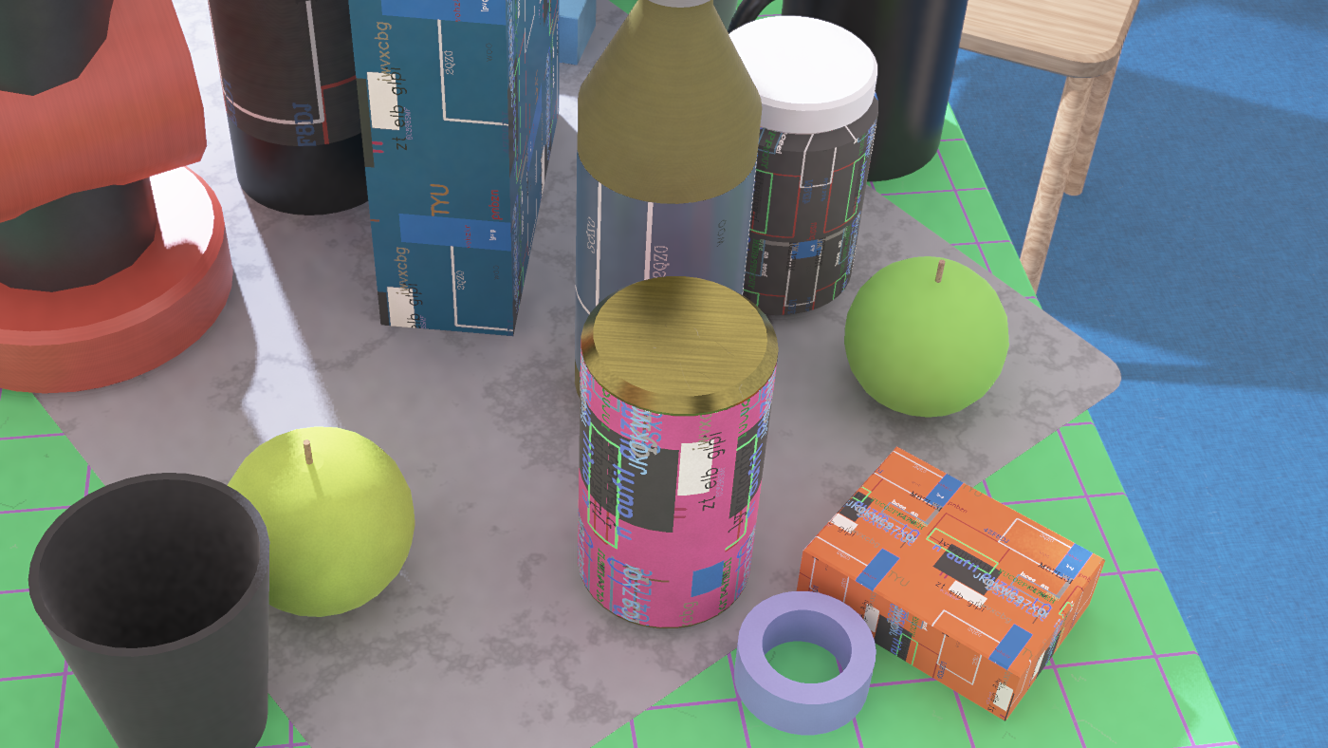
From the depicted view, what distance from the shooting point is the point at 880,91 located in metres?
0.78

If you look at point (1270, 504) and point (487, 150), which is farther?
point (1270, 504)

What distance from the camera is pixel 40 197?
25.51 inches

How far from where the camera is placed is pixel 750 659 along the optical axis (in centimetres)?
59.6

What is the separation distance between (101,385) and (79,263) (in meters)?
0.05

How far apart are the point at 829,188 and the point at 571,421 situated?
0.471 ft

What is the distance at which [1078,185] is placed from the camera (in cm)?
230.4

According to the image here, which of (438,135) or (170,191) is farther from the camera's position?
(170,191)

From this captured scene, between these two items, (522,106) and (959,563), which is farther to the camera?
(522,106)

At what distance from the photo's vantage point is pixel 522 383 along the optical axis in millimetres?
713

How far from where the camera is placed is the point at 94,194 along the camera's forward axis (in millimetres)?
668

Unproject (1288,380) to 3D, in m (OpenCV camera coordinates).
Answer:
(0.767, 0.008, 2.076)

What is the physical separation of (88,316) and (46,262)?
0.03m

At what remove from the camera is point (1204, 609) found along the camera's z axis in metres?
1.82

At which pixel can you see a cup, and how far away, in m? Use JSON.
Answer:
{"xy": [158, 592], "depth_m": 0.580}

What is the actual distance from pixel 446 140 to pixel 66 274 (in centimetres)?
16.7

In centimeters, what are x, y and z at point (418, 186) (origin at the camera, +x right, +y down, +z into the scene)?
(-9.8, -7.5, 67.8)

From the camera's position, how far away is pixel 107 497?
0.55 m
